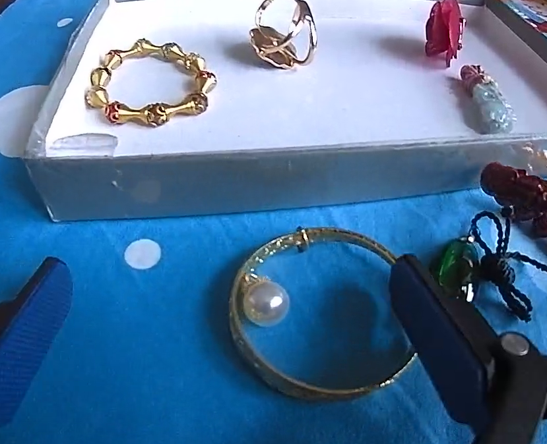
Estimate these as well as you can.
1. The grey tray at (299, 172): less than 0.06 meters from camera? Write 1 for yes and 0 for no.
0
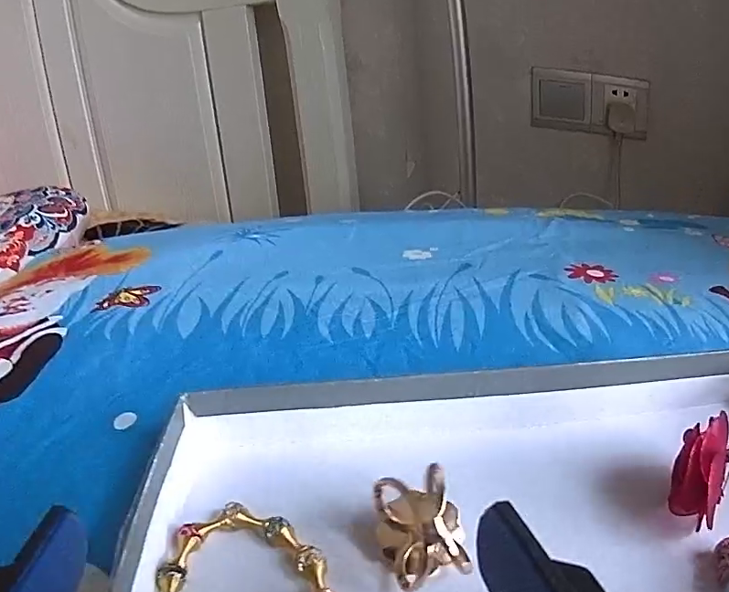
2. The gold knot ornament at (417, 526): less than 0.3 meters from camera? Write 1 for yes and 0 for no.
1
